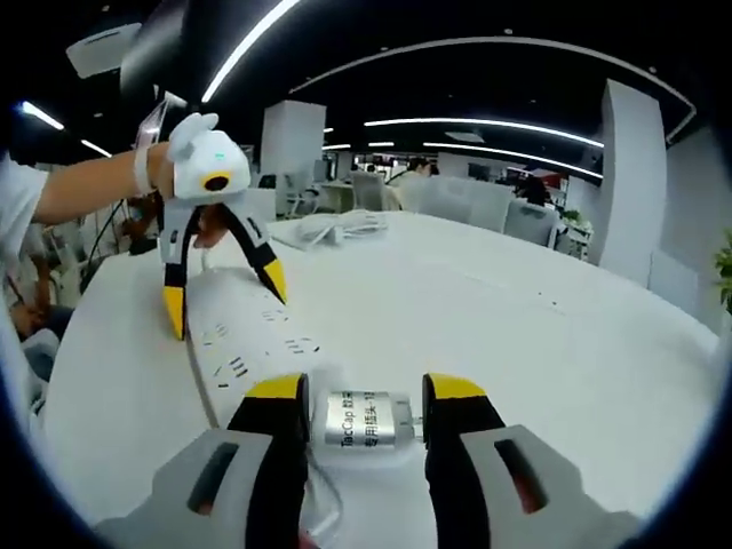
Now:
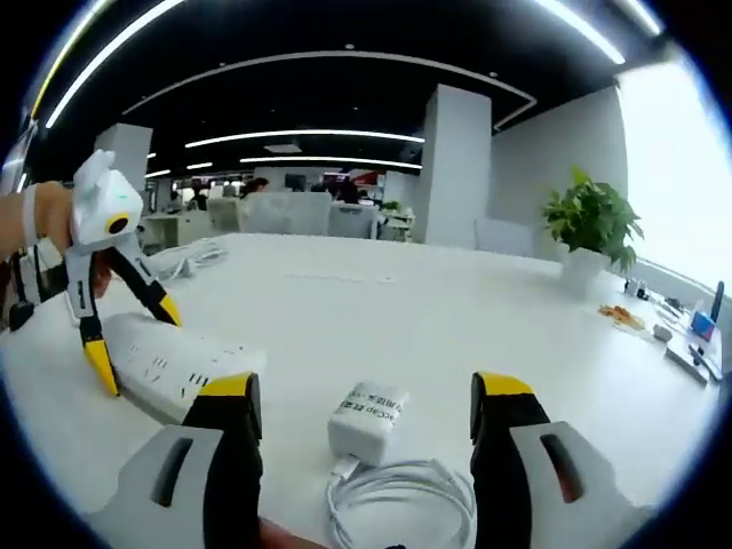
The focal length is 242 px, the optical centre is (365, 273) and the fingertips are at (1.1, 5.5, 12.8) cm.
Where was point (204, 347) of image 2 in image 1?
[263, 332]
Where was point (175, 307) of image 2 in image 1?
[283, 274]
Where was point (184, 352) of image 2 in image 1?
[242, 330]
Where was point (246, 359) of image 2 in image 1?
[300, 360]
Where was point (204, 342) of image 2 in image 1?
[267, 326]
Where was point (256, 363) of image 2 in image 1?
[311, 364]
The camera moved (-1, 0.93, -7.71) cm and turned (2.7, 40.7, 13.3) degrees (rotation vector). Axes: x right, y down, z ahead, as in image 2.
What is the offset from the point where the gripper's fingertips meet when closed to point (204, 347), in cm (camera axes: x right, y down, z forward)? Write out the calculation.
Match in image 1: (263, 332)
Lens distortion: too large to triangulate
Estimated depth ≈ 15.9 cm
Right of the camera ≈ -13.2 cm
Down from the camera ≈ 6.0 cm
From the fingertips = (right, down, depth) - fingertips = (-13.2, 6.0, 15.9) - (1.1, 5.5, 12.8) = (-14.3, 0.5, 3.1) cm
Between the fingers? no
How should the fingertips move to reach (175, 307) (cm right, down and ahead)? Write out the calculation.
Match in image 1: (283, 274)
Lens distortion: too large to triangulate
Estimated depth ≈ 20.9 cm
Right of the camera ≈ -21.4 cm
Down from the camera ≈ 3.7 cm
From the fingertips = (right, down, depth) - fingertips = (-21.4, 3.7, 20.9) - (1.1, 5.5, 12.8) = (-22.5, -1.8, 8.1) cm
Between the fingers? no
